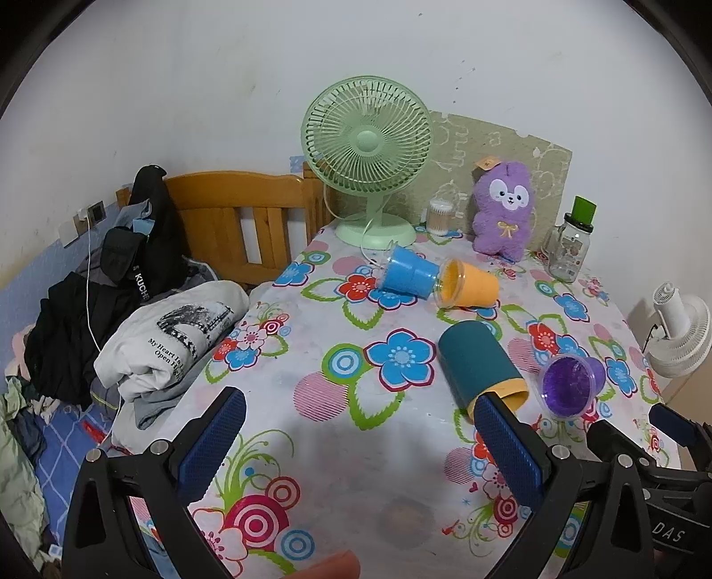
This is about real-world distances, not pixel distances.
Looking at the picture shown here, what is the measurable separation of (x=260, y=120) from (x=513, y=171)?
62.4cm

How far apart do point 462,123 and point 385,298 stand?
1.446ft

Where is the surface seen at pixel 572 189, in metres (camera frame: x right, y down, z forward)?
(0.523, -0.295, 0.466)

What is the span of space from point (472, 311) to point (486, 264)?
0.18 metres

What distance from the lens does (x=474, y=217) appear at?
1.765 ft

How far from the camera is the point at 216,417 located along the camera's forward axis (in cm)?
8.2

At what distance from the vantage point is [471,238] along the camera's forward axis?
59.8 cm

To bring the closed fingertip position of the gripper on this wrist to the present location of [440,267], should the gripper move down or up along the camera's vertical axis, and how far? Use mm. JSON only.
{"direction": "up", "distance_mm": 102}

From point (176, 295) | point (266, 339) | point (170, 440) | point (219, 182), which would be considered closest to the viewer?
point (170, 440)

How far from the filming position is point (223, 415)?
87mm

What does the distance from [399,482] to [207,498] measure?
0.17m

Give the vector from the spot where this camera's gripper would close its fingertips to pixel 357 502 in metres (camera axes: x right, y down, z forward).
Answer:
(0.000, 0.124, 0.057)

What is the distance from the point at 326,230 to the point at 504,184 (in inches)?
15.96

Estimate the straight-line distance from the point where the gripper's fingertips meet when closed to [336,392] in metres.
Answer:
0.16

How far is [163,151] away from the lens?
63.2 cm

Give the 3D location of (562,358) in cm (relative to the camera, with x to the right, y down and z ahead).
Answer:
(23.1, 5.4, 24.3)

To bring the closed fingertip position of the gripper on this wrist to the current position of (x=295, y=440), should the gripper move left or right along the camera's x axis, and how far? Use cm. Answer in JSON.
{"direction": "left", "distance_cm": 5.8}

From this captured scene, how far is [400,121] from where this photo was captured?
0.35 m

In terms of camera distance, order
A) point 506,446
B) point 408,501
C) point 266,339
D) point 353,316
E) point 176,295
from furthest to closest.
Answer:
1. point 176,295
2. point 353,316
3. point 266,339
4. point 408,501
5. point 506,446

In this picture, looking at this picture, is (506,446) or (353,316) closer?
(506,446)

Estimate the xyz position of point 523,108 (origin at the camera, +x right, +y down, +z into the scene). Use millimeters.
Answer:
(365, -448, 397)

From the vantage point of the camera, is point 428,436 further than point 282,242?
No

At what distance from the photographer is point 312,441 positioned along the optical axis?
0.23 m

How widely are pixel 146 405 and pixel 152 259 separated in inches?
18.81

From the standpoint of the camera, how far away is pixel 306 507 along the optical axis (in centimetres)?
18.1

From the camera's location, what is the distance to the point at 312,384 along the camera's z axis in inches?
11.10

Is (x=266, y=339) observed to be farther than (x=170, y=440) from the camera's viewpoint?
Yes
